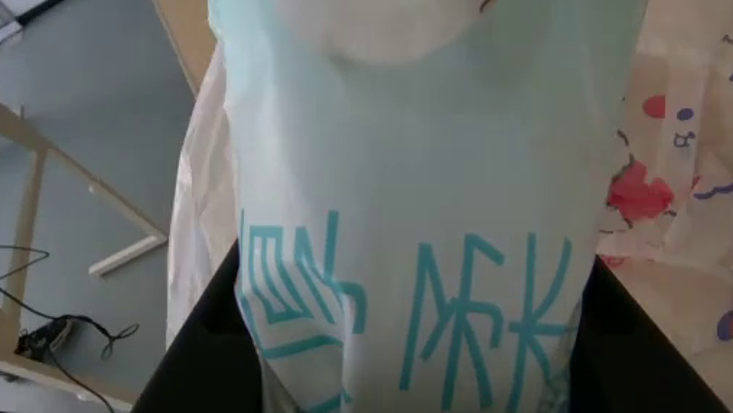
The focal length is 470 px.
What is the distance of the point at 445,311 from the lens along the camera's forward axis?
7.3 cm

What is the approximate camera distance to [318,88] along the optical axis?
0.229ft

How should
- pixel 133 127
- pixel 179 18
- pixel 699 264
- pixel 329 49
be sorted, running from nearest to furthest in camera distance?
pixel 329 49 < pixel 699 264 < pixel 179 18 < pixel 133 127

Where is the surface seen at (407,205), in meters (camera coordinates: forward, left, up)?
(0.072, -0.006, 0.000)

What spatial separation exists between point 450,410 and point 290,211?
0.041 meters

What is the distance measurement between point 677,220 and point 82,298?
6.022ft

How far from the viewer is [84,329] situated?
1.547 meters

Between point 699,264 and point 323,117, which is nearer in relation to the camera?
point 323,117

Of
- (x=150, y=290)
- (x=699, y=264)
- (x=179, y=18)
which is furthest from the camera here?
(x=150, y=290)

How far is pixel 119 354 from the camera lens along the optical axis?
145.2 cm

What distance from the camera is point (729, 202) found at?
0.672 feet

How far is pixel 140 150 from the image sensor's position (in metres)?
1.909

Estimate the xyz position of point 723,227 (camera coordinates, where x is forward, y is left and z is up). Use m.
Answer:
(0.200, -0.154, -0.009)

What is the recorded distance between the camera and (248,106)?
77 millimetres

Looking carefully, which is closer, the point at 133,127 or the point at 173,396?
the point at 173,396

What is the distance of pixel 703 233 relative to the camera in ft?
0.663

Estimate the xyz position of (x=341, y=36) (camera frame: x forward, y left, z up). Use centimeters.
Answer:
(6.7, 0.4, 2.4)

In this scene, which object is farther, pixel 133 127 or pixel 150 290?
pixel 133 127

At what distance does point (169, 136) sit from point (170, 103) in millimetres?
214

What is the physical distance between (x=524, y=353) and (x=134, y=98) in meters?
2.400

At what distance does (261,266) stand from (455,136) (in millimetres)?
38

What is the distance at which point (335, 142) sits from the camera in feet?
0.233
